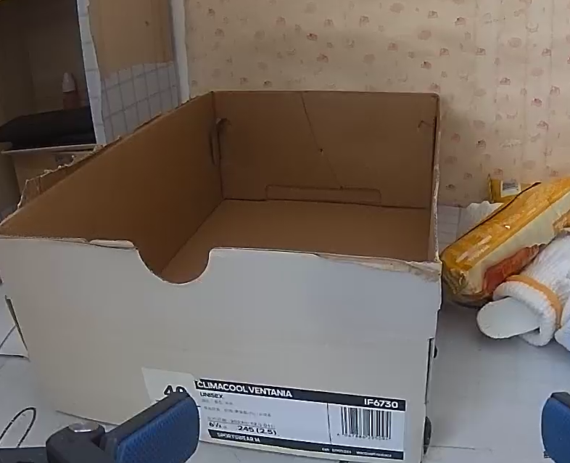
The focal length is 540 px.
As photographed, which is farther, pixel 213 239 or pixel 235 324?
pixel 213 239

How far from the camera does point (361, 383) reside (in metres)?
0.226

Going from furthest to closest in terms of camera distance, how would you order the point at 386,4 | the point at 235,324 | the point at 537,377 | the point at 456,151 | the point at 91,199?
the point at 456,151
the point at 386,4
the point at 91,199
the point at 537,377
the point at 235,324

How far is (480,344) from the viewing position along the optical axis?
0.327 metres

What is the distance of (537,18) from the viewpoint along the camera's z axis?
0.412 meters

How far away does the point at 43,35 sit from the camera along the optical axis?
0.568 m

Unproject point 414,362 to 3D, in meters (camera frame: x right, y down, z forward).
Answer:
(0.053, 0.054, 0.214)

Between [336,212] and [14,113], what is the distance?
1.317 ft

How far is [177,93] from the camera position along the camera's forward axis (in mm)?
563

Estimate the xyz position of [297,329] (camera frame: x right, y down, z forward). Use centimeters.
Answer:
(0.5, 4.0, 22.1)

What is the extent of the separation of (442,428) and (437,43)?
0.338 meters

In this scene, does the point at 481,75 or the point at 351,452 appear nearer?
the point at 351,452

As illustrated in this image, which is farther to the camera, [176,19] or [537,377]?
[176,19]

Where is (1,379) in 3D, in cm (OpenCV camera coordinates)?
(-20.0, 9.7, 32.8)

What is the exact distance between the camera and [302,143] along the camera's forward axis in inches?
20.07

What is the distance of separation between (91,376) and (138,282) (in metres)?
0.077

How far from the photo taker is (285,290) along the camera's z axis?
21.5 centimetres

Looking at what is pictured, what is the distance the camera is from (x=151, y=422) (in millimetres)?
115

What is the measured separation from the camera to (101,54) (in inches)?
17.14

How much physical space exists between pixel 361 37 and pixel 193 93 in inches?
7.45

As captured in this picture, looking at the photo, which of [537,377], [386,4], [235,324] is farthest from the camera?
[386,4]

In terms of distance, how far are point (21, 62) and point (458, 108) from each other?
50.1 cm

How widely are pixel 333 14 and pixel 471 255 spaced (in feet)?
0.910
